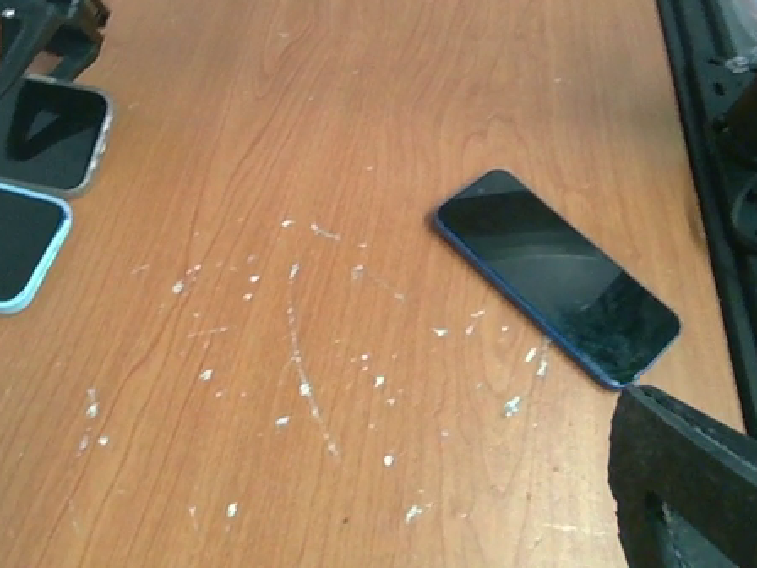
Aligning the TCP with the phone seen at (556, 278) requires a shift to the right.
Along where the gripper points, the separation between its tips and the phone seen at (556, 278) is 26.8 centimeters.
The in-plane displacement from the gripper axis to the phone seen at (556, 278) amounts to 16.0 centimeters to the right and 14.4 centimeters down.
